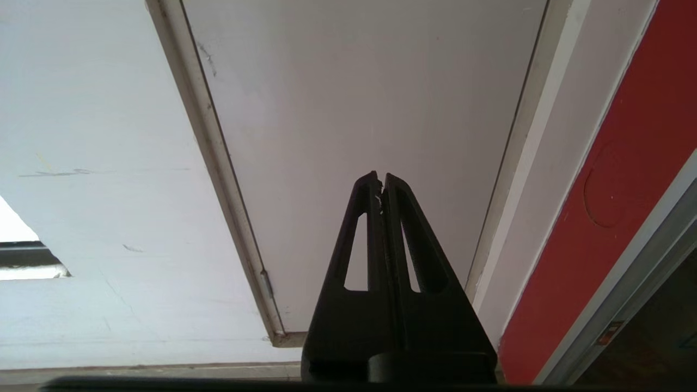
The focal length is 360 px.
Operator: Of the point at column 315, row 76 and the point at column 110, row 203, which has the smaller depth?
Robot: point at column 315, row 76
Operator: How long would a straight line from the point at column 332, row 79 to the point at column 110, row 203 be, in millimetres?
Robot: 494
Operator: Is the point at column 192, row 145 at a shallower depth than the point at column 293, row 244? (yes/no)
Robot: Yes
Operator: I'm trying to tell which is farther from the camera, the point at column 216, row 334 or the point at column 543, row 146.
Robot: point at column 216, row 334
